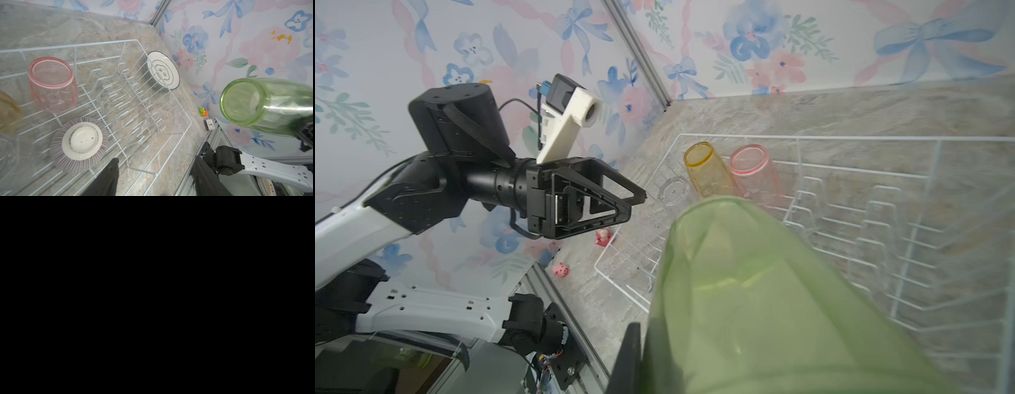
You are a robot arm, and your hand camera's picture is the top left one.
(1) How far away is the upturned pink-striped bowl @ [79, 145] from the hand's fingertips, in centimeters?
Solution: The distance separating the upturned pink-striped bowl @ [79, 145] from the fingertips is 18.6 centimeters.
